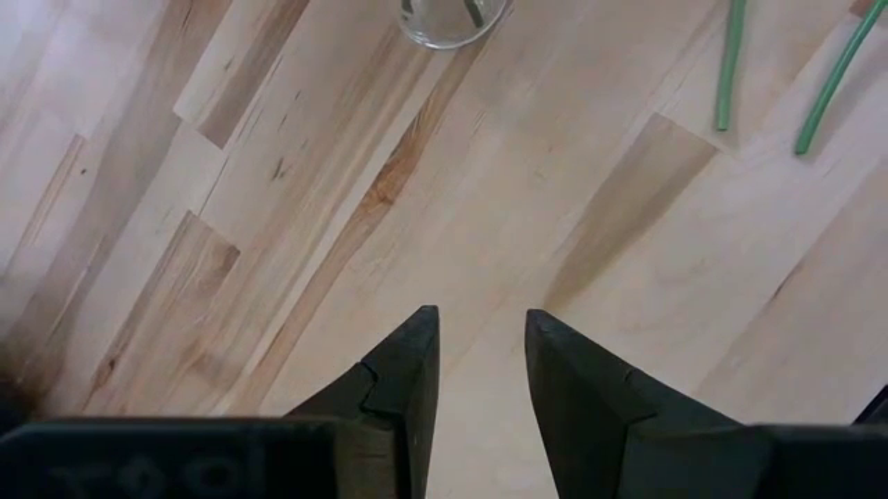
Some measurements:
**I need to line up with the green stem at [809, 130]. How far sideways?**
right by 13.7 centimetres

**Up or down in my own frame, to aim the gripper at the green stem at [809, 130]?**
up

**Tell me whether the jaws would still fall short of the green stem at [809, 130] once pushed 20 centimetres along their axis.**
no

